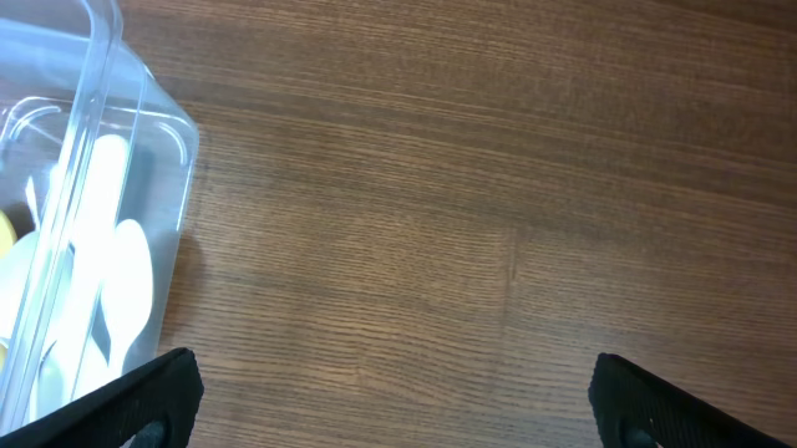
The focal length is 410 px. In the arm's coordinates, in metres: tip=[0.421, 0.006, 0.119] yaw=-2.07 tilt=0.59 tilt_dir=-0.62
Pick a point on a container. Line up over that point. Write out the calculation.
Container: pixel (84, 98)
Going straight down, the gripper lands at: (375, 323)
Gap right in the image: about -0.100 m
Gap up in the image: about 0.080 m
Image right, in the arm's axes = (cos(yaw), sin(yaw)) = (cos(-2.07), sin(-2.07)) = (-0.479, -0.878)
Image up, in the arm's axes = (-sin(yaw), cos(yaw)) = (0.878, -0.479)
Move = gap right * image right + gap up * image up = -0.100 * (-0.479, -0.878) + 0.080 * (0.878, -0.479) = (0.118, 0.049) m
Target = tip + move = (0.421, 0.006) + (0.118, 0.049) = (0.539, 0.055) m
Distance to move = sqrt(0.118^2 + 0.049^2) = 0.128 m
Already lined up (within 0.02 m)? 0.128 >= 0.02, so no
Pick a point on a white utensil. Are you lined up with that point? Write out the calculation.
White utensil: pixel (128, 279)
Going straight down, the gripper lands at: (375, 323)
Gap right in the image: about -0.123 m
Gap up in the image: about 0.022 m
Image right, in the arm's axes = (cos(yaw), sin(yaw)) = (cos(-2.07), sin(-2.07)) = (-0.479, -0.878)
Image up, in the arm's axes = (-sin(yaw), cos(yaw)) = (0.878, -0.479)
Move = gap right * image right + gap up * image up = -0.123 * (-0.479, -0.878) + 0.022 * (0.878, -0.479) = (0.078, 0.097) m
Target = tip + move = (0.421, 0.006) + (0.078, 0.097) = (0.499, 0.103) m
Distance to move = sqrt(0.078^2 + 0.097^2) = 0.124 m
Lined up (within 0.02 m)? 0.124 >= 0.02, so no
